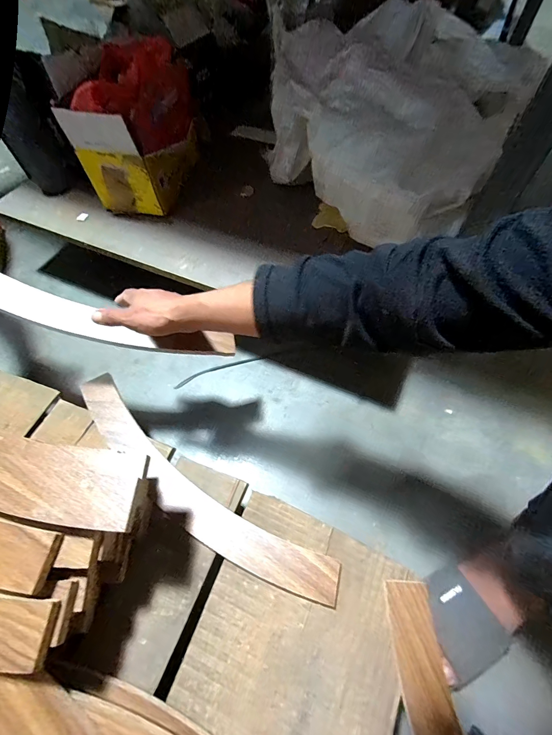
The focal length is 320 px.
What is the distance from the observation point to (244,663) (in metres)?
0.338

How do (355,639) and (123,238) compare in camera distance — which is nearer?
(355,639)

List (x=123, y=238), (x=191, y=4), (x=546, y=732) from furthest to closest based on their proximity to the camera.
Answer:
1. (x=191, y=4)
2. (x=123, y=238)
3. (x=546, y=732)

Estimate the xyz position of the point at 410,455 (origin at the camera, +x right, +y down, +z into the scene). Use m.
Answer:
(0.240, 0.157, 0.564)

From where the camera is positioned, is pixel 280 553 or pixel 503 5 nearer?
pixel 280 553

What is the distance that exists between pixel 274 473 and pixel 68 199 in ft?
2.333

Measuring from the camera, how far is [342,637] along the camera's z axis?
0.347 meters

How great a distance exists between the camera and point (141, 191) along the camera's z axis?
0.591 metres

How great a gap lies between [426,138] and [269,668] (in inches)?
28.46

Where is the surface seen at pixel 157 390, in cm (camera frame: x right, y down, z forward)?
(-23.2, 4.5, 62.3)

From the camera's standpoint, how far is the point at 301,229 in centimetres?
68.5

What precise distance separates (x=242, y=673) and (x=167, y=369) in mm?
483

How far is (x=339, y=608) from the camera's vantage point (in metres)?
0.358

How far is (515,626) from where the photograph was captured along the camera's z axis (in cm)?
37.5

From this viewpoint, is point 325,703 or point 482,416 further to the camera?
point 482,416

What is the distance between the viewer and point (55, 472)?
29.6 cm

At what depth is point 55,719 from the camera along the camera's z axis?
0.276m

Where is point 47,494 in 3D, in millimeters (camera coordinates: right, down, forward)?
(-205, 114, 285)

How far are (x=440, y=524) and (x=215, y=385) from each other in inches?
17.81

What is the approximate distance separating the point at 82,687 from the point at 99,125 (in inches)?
28.29

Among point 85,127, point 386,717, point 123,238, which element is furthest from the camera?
point 123,238

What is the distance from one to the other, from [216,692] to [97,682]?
11.9 cm

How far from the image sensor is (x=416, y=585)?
0.358 m
